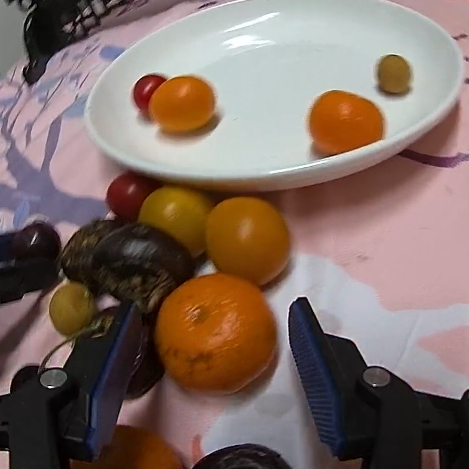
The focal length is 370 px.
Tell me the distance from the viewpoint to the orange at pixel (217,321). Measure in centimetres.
12 centimetres

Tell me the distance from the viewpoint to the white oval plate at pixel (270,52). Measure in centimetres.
28 centimetres

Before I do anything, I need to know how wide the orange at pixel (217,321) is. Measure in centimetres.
4 centimetres

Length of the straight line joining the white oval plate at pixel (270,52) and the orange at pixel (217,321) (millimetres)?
238 millimetres

